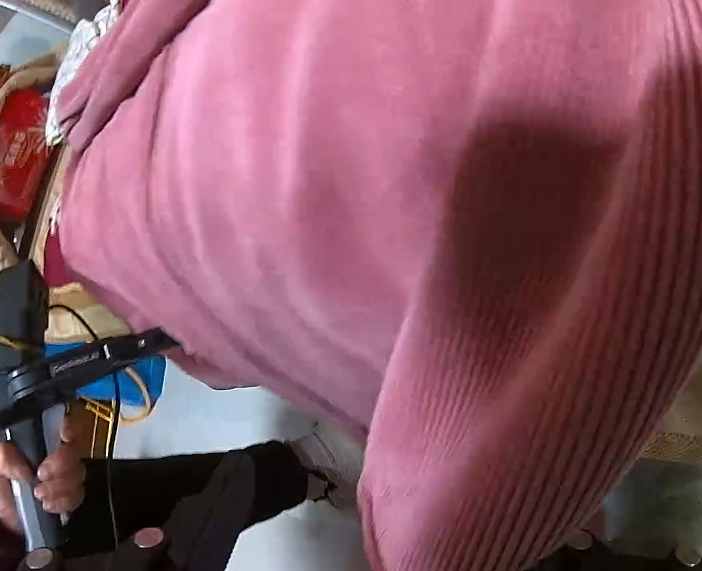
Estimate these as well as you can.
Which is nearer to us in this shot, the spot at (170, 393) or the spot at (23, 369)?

The spot at (23, 369).

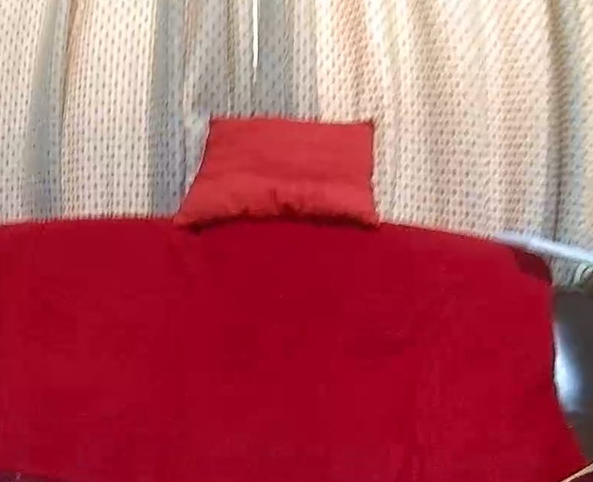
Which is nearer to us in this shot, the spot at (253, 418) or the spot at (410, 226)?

The spot at (253, 418).

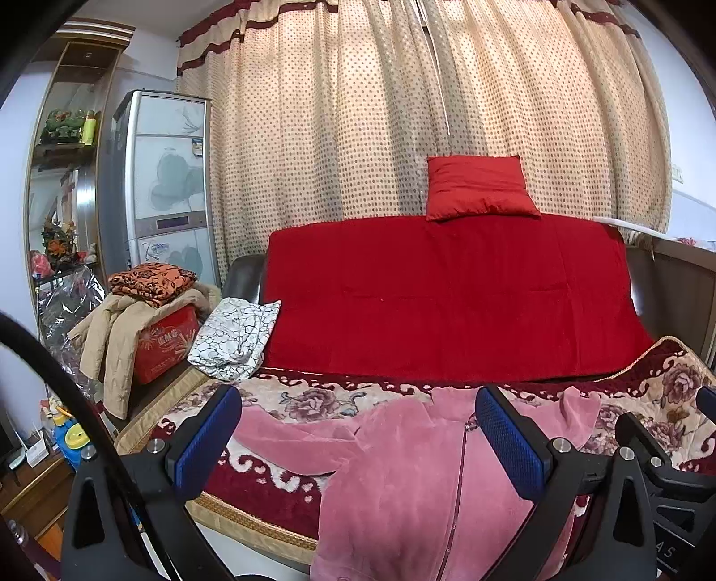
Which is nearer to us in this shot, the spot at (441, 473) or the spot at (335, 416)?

The spot at (441, 473).

